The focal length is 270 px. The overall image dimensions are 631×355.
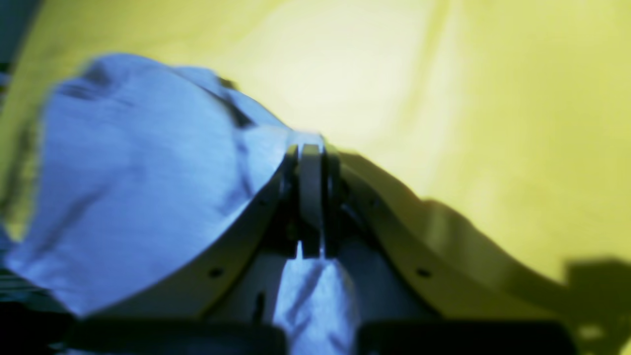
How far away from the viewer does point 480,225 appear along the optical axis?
0.576 ft

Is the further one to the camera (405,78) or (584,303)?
(405,78)

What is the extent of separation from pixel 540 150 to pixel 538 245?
0.060 meters

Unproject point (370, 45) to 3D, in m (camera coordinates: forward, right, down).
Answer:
(0.234, 0.047, -0.115)

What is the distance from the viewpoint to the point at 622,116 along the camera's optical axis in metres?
0.159

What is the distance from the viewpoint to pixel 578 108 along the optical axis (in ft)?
0.552

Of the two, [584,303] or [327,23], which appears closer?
[584,303]

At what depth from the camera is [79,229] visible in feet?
1.085

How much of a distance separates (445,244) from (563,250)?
0.063m

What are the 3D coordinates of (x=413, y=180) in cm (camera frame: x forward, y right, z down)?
(19.7, 7.1, 0.2)

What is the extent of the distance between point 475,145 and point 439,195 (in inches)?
1.65

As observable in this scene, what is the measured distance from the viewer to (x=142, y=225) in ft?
0.959

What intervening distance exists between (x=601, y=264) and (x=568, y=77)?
4.58 inches

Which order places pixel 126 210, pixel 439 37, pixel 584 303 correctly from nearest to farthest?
pixel 584 303 → pixel 439 37 → pixel 126 210

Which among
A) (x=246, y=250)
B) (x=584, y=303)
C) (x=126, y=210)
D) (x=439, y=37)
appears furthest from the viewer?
(x=126, y=210)

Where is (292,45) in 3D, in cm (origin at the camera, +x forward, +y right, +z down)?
(26.7, -2.4, -13.1)

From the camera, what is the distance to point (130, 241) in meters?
0.296

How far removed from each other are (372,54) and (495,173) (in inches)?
5.35

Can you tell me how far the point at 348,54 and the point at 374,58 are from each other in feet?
0.080

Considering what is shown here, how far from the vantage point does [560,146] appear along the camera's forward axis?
0.168 m

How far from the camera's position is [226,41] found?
0.307m

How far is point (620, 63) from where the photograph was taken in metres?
0.164

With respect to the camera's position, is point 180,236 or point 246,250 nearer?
point 246,250
